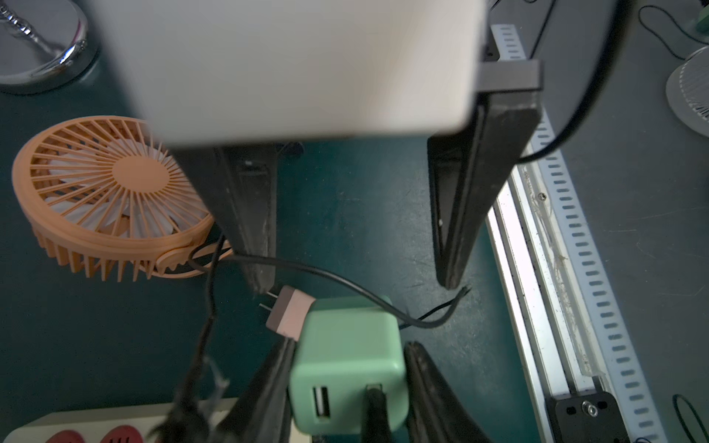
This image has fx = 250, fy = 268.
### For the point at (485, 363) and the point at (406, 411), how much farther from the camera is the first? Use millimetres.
Approximately 188 millimetres.

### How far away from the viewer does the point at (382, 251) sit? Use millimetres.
291 millimetres.

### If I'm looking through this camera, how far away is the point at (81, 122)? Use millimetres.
About 198 millimetres.

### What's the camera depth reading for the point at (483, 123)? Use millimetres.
About 76 millimetres.

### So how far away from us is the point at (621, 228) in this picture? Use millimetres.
Approximately 322 millimetres.

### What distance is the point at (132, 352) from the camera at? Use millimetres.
246 millimetres or so.

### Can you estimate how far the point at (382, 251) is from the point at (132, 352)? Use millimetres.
My estimate is 272 millimetres.

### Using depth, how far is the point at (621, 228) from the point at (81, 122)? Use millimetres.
It's about 588 millimetres.

